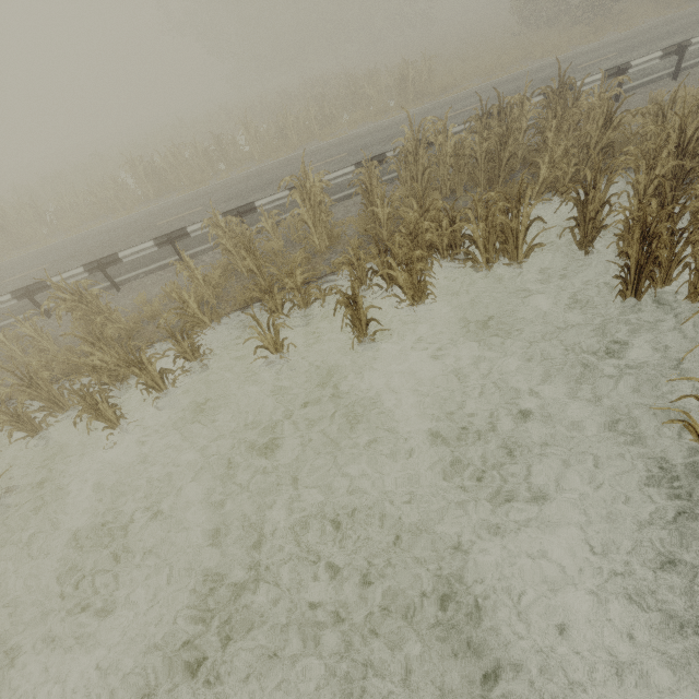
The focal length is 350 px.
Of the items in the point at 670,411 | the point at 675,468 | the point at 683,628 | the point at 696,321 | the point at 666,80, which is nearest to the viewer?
the point at 683,628

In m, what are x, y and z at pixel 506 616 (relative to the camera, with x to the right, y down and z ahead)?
(1.55, 2.64, 3.46)

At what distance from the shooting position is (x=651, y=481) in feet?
12.6

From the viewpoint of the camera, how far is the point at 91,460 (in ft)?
21.6

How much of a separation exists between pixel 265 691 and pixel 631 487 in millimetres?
4447

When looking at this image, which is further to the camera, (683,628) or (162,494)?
(162,494)

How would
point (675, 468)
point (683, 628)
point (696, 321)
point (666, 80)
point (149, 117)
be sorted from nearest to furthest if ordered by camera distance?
point (683, 628) < point (675, 468) < point (696, 321) < point (666, 80) < point (149, 117)

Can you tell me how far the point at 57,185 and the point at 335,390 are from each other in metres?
28.8

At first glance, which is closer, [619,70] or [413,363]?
[413,363]

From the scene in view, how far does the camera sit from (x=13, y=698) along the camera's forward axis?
4.10 m

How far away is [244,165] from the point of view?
699 inches

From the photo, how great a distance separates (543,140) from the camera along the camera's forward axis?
825cm

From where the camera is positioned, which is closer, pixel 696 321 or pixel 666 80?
pixel 696 321

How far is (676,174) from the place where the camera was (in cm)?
595

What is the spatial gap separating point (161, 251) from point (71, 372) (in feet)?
15.5

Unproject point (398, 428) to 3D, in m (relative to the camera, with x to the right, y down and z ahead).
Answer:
(0.75, 1.23, 5.41)

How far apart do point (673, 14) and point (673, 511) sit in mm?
25725

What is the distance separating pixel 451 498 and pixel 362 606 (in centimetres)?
160

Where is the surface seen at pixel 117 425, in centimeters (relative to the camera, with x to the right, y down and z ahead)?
(-412, 135, 620)

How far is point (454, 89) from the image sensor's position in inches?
717

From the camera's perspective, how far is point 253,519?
16.2 feet

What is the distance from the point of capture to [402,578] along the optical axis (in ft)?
13.1

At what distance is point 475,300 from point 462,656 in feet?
17.9
